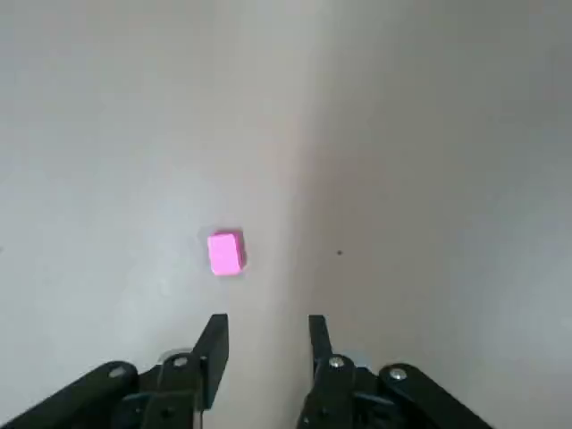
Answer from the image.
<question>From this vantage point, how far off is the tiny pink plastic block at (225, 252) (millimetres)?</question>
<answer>Roughly 284 mm</answer>
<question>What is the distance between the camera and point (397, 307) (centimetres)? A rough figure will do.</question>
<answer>Roughly 30 cm</answer>
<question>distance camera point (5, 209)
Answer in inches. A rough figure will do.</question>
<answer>Roughly 12 in</answer>
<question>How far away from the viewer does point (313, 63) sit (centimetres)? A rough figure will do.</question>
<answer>Roughly 27 cm</answer>
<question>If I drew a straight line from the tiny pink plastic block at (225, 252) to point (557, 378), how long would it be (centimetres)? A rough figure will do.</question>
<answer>Roughly 30 cm</answer>
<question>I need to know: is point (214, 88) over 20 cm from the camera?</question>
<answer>Yes</answer>
